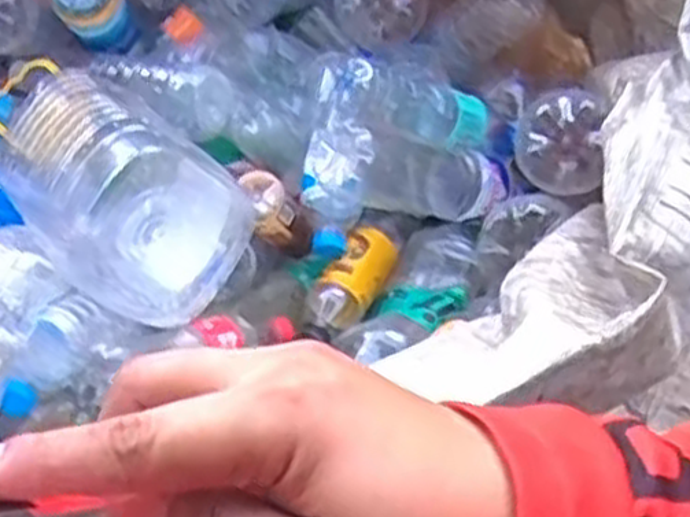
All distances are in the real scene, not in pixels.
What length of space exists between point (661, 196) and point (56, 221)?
451 mm

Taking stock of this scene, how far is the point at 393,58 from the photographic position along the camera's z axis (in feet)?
3.586

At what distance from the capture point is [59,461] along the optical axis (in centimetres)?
22.9

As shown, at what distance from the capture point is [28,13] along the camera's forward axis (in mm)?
916

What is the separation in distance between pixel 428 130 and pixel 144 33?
31.0cm

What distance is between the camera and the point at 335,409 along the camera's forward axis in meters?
0.240

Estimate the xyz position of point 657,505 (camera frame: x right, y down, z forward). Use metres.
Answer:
(0.080, 0.063, 0.263)

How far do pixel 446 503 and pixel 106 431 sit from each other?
0.080 metres

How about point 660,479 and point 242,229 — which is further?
point 242,229

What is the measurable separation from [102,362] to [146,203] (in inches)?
5.63

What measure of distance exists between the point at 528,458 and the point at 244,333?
0.662 m

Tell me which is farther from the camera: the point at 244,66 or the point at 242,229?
the point at 244,66

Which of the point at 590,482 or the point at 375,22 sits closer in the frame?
the point at 590,482

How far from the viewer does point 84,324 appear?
841 millimetres

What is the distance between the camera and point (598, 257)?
819 millimetres

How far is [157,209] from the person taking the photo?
0.773 meters

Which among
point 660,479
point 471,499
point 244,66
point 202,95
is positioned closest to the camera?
point 471,499

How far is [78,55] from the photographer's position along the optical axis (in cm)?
102.6

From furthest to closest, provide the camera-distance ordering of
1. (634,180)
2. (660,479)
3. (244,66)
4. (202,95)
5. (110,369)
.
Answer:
(244,66), (202,95), (110,369), (634,180), (660,479)

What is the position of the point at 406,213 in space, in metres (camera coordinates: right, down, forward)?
(0.062, -0.045, 1.038)

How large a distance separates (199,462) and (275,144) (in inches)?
32.21

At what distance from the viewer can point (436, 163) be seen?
102.0 cm

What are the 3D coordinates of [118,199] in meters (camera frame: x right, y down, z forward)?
(-0.167, -0.044, 0.767)
